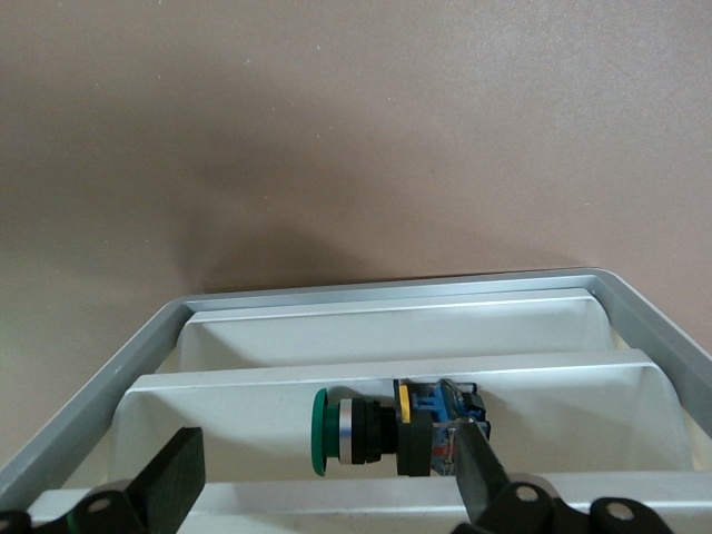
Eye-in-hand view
approach-axis distance from the gripper tips to the green-capped button seen at 388,424	24mm
L/R offset from the fingertips to the white drawer tray seen at 221,413	left: 58mm
the green-capped button seen at 388,424 L-R distance from jaws	right: 23mm
